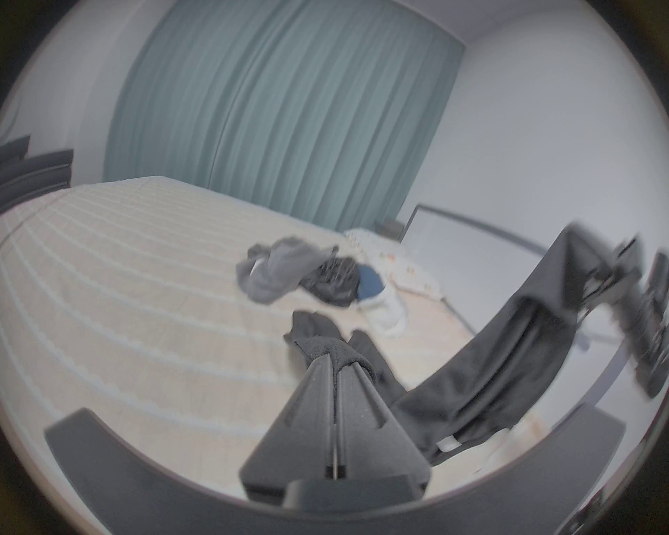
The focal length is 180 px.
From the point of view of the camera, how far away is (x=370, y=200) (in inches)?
62.43

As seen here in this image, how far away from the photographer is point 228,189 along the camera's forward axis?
132.0cm

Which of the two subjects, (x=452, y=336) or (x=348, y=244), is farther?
(x=348, y=244)

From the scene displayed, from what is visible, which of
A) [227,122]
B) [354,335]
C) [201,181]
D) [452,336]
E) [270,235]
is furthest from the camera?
[201,181]

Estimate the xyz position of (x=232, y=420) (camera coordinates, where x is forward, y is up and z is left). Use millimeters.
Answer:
(158, -185, 123)

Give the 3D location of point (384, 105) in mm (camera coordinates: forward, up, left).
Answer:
(1169, 1368, -423)

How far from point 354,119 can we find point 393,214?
2.982 feet

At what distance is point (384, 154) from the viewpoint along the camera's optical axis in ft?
4.582

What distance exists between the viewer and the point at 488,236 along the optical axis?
678 millimetres

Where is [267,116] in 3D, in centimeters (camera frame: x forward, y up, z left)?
(111.6, 118.7, 52.7)

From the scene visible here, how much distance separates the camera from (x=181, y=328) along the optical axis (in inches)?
8.86

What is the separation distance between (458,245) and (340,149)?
112.3 cm

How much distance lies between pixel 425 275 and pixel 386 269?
240 millimetres

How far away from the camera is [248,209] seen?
97.8 centimetres

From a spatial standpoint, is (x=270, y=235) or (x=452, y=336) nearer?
(x=452, y=336)

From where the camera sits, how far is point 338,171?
1.388 metres

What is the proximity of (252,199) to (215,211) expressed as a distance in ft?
2.371

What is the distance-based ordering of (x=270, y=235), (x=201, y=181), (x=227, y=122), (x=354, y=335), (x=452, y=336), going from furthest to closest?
(x=201, y=181)
(x=227, y=122)
(x=270, y=235)
(x=452, y=336)
(x=354, y=335)

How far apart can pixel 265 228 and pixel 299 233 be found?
198 millimetres

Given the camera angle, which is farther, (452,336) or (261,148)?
(261,148)

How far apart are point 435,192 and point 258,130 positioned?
1.452 meters

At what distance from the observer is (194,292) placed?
30.0cm

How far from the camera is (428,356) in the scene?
0.416 m
